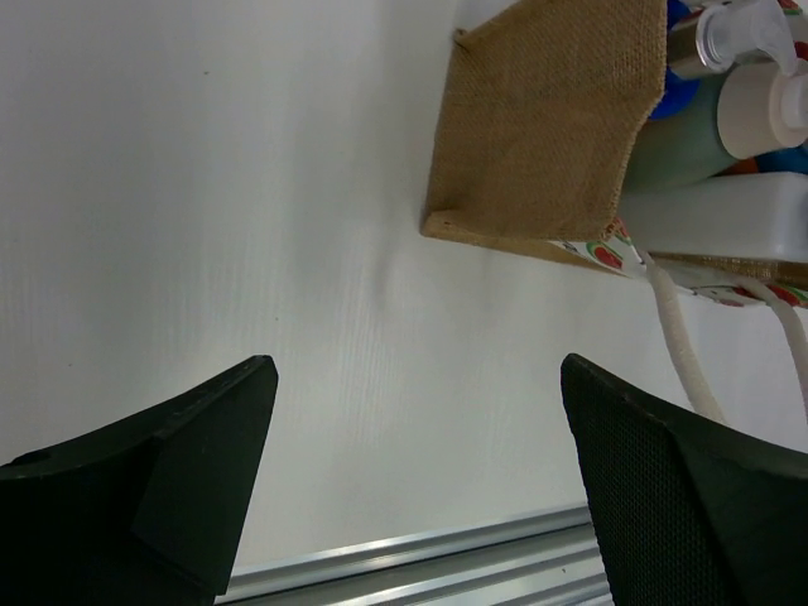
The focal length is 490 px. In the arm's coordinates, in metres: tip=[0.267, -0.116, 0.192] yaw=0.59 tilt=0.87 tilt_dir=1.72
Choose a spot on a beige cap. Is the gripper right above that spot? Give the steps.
Beige cap: at (761, 100)
Where the gripper would land: (286, 308)
Error right in the picture: about 0.188 m
Error up in the picture: about 0.105 m
Picture right, in the arm's axes = (cos(yaw), sin(yaw)) = (cos(0.59), sin(0.59)) = (0.831, 0.556)
Picture up, in the arm's axes = (-sin(yaw), cos(yaw)) = (-0.556, 0.831)
Move = error right * picture right + error up * picture up = 0.188 * (0.831, 0.556) + 0.105 * (-0.556, 0.831) = (0.098, 0.192) m
Goal = tip + move = (0.267, -0.116) + (0.098, 0.192) = (0.365, 0.076) m
Length of the move = sqrt(0.098^2 + 0.192^2) = 0.216 m
Lined up (within 0.02 m)? 0.216 >= 0.02, so no
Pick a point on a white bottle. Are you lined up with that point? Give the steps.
White bottle: at (741, 215)
Where the gripper would land: (286, 308)
Error right in the picture: about 0.219 m
Error up in the picture: about 0.054 m
Picture right, in the arm's axes = (cos(yaw), sin(yaw)) = (cos(0.59), sin(0.59)) = (0.831, 0.556)
Picture up, in the arm's axes = (-sin(yaw), cos(yaw)) = (-0.556, 0.831)
Move = error right * picture right + error up * picture up = 0.219 * (0.831, 0.556) + 0.054 * (-0.556, 0.831) = (0.152, 0.167) m
Goal = tip + move = (0.267, -0.116) + (0.152, 0.167) = (0.419, 0.051) m
Length of the move = sqrt(0.152^2 + 0.167^2) = 0.226 m
Lined up (within 0.02 m)? 0.226 >= 0.02, so no
